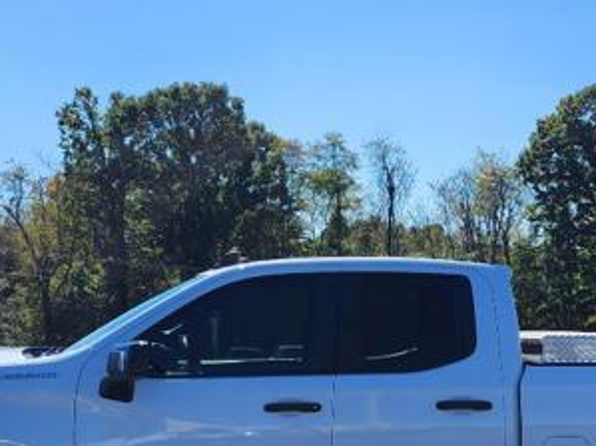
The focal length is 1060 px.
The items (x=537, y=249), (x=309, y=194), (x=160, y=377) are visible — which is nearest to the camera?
(x=160, y=377)

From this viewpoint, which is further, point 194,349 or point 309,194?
point 309,194

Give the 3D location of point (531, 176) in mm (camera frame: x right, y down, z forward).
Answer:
(13842, -2779, 62331)

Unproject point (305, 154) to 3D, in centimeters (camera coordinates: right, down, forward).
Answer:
(58, -479, 7424)

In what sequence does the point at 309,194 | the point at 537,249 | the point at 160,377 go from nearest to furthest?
1. the point at 160,377
2. the point at 537,249
3. the point at 309,194

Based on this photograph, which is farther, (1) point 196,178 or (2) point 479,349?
(1) point 196,178

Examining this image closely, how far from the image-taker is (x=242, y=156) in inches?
2715

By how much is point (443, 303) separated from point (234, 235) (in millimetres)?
62231

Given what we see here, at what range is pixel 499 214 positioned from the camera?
66.4 metres

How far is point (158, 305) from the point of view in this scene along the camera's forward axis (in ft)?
19.2

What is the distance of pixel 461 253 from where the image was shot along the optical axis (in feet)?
213

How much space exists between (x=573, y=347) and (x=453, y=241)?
6058 centimetres

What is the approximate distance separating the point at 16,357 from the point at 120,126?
6488 centimetres

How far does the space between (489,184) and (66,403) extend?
204 ft

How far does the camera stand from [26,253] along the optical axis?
8011 centimetres

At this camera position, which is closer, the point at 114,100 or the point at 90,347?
the point at 90,347

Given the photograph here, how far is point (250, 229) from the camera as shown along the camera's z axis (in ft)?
223

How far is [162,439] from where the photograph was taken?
218 inches

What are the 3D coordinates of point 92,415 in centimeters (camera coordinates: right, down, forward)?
(-106, 100, 560)

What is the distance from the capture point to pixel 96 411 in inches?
221

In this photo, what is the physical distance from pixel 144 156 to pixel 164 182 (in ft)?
7.12

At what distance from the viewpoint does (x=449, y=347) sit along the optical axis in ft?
18.9

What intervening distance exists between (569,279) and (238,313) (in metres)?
57.0
